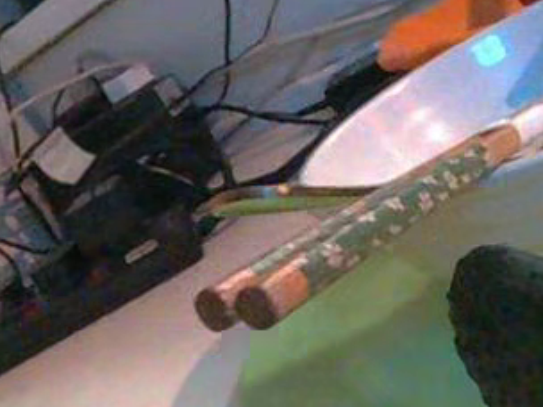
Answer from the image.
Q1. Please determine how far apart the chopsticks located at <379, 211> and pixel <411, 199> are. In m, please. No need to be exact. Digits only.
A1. 0.01

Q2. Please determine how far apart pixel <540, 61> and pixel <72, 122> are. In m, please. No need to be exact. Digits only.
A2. 0.48

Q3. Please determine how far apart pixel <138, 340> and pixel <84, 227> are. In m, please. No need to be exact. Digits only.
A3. 0.10

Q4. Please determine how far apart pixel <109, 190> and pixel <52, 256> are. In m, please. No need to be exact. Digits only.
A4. 0.07

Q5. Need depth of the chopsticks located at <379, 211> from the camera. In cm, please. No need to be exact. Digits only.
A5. 14

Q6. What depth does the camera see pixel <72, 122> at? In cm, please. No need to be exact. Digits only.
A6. 66

